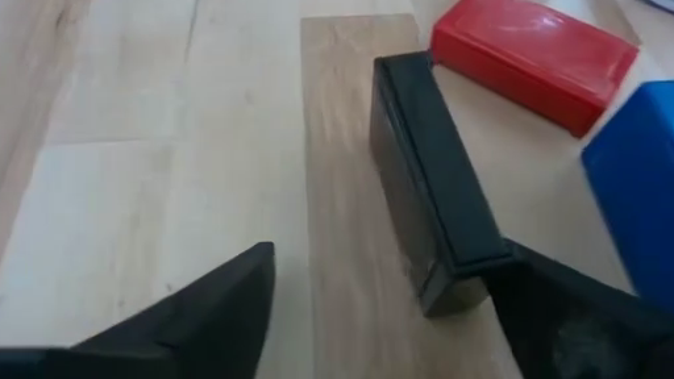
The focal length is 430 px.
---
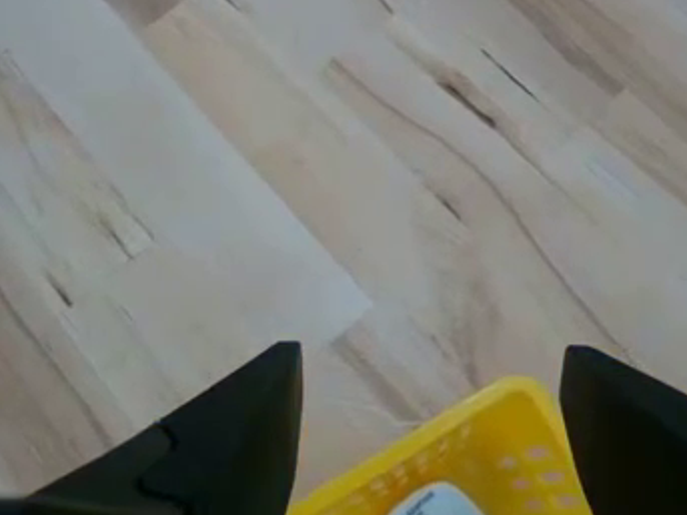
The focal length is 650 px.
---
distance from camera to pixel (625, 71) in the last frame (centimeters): 25.2
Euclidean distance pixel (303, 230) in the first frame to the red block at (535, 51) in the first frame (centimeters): 9.6
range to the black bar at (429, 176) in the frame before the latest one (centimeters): 9.1
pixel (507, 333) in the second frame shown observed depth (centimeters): 22.3
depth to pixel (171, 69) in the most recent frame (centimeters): 26.2
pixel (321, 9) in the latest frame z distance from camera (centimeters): 26.8
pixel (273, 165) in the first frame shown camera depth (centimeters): 13.6
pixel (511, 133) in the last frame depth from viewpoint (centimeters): 24.6
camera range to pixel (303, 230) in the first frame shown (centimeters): 12.4
